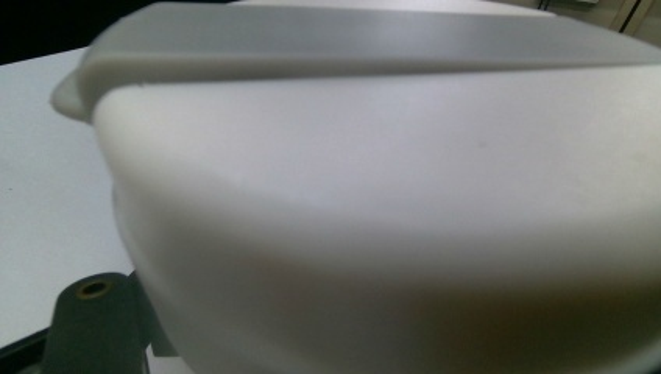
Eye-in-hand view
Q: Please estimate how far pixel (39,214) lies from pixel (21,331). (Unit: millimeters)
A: Around 71 millimeters.
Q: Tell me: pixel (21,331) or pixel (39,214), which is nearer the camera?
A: Pixel (21,331).
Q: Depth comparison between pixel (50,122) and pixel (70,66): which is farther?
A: Pixel (70,66).
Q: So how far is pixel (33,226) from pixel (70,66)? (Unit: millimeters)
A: Around 236 millimeters.
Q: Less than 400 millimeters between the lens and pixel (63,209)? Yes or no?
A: Yes.
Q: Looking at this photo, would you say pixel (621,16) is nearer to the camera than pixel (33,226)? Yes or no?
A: No.
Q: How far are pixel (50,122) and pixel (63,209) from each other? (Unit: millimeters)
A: Around 109 millimeters.
